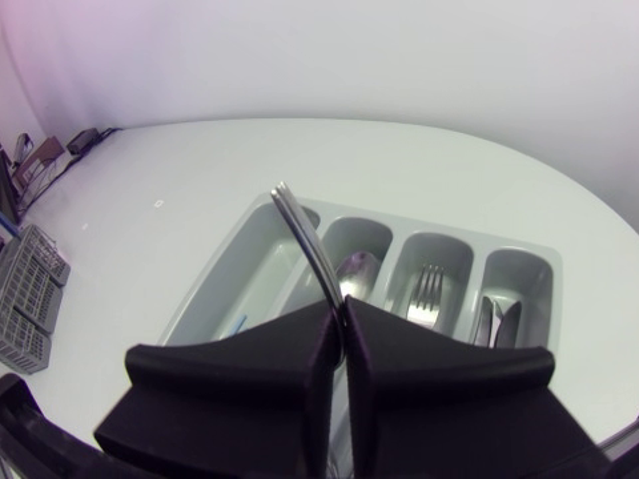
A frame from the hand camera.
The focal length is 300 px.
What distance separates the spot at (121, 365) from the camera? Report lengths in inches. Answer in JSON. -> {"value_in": 10.8}
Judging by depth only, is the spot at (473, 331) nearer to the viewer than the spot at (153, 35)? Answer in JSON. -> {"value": true}
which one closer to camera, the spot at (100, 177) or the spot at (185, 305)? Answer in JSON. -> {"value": "spot at (185, 305)"}
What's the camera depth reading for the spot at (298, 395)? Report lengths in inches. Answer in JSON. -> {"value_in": 1.6}
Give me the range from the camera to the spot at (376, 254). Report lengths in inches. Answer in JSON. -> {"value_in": 10.2}
